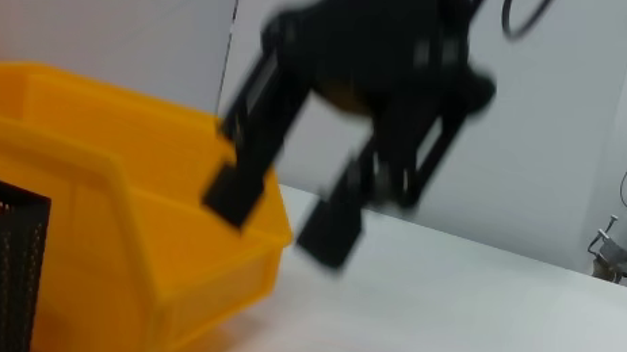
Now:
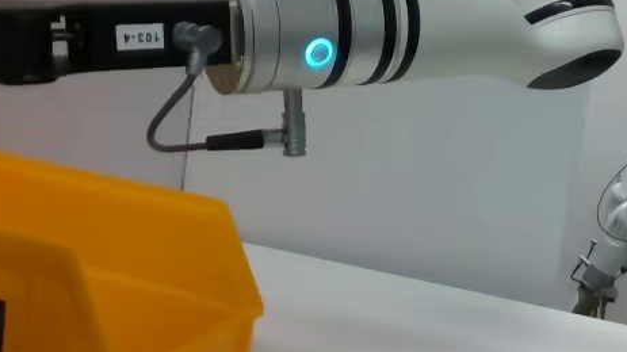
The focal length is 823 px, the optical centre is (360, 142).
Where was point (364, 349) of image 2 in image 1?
[385, 290]
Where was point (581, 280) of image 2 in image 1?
[598, 253]
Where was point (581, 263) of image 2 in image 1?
[599, 236]
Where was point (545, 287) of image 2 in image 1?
[565, 249]
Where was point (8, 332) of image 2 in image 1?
[49, 233]
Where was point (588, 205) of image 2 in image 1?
[611, 180]
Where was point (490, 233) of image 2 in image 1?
[516, 192]
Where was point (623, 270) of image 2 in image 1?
out of view
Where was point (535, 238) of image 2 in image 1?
[561, 201]
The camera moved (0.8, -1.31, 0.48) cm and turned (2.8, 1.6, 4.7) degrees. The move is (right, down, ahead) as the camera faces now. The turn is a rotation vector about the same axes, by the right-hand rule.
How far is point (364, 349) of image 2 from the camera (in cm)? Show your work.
Match in image 1: (385, 290)
Lens distortion: small
With the camera's turn undone = (385, 290) rotated by (-2.8, -1.6, -4.7) degrees = (376, 330)
Parallax in y = 330 - 349 = -19 px
Pixels from centre = 330 - 142 = 188 px
Depth = (focal length * move down - pixels from centre * move ahead) / parallax = (823 * (-1.31) - 188 * 0.48) / (-19) = (-1078.13 - 90.24) / (-19) = -1168.37 / (-19) = 61.5 cm
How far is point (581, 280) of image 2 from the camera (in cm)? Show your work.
Match in image 1: (598, 253)
Lens distortion: small
With the camera's turn undone = (598, 253) rotated by (-2.8, -1.6, -4.7) degrees = (585, 274)
Parallax in y = 274 - 280 = -6 px, too small to triangulate
Depth ≈ 204.0 cm
